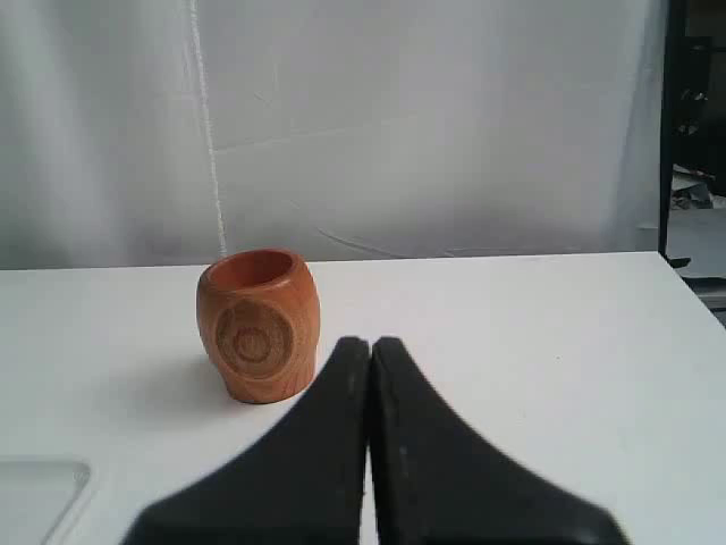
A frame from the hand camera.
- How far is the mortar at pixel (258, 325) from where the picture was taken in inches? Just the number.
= 17.7
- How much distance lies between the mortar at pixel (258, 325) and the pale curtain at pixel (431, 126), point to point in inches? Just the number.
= 17.3
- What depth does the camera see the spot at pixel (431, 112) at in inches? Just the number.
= 30.3
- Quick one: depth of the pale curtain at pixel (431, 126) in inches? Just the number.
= 30.6
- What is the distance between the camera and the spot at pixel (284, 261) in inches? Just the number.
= 19.9
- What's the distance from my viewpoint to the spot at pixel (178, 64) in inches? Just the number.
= 30.1
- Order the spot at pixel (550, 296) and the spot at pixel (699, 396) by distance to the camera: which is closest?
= spot at pixel (699, 396)
